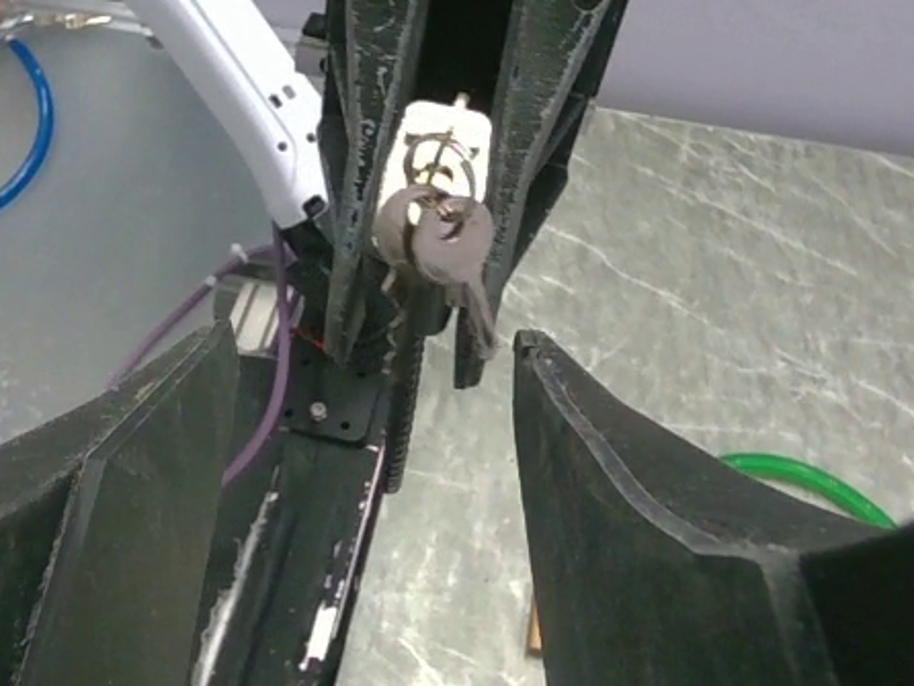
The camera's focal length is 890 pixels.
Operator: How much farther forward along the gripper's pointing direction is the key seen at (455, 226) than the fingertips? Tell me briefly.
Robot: Roughly 1.1 cm ahead of the tips.
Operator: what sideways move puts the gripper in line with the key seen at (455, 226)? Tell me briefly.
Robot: Around 1.4 cm right.
